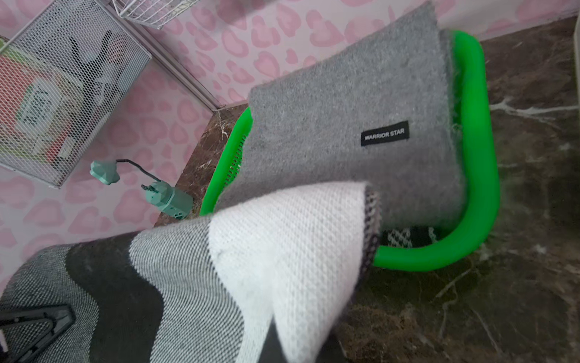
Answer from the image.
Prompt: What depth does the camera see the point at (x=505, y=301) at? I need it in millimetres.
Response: about 225 millimetres

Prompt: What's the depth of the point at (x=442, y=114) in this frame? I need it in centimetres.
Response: about 23.4 centimetres

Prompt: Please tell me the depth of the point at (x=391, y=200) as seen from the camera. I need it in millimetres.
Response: about 225 millimetres

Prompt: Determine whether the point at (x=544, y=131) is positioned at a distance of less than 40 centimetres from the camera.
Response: yep

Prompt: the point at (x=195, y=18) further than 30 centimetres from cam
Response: yep

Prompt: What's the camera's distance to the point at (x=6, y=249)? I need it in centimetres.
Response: about 53.0 centimetres

